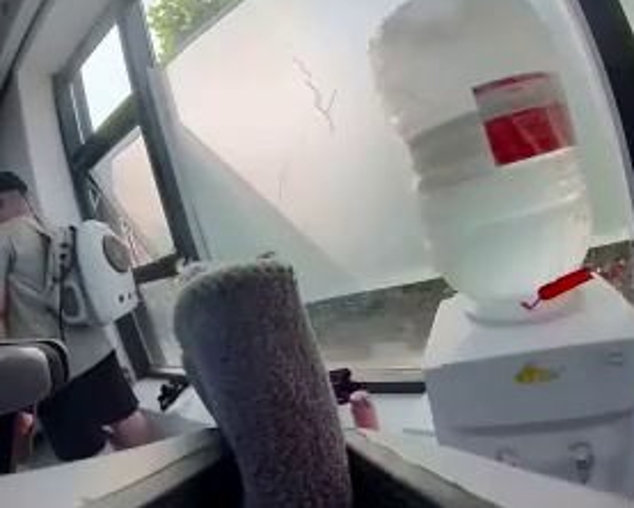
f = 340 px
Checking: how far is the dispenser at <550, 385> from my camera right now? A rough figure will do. Roughly 38 centimetres.
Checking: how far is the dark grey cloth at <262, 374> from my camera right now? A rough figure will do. Roughly 8 centimetres.
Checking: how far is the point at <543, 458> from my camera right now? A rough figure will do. Roughly 42 centimetres.
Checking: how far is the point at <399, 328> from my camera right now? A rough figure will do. Roughly 127 centimetres.
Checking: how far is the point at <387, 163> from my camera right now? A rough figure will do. Roughly 111 centimetres.
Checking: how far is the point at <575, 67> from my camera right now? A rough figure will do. Roughly 77 centimetres.
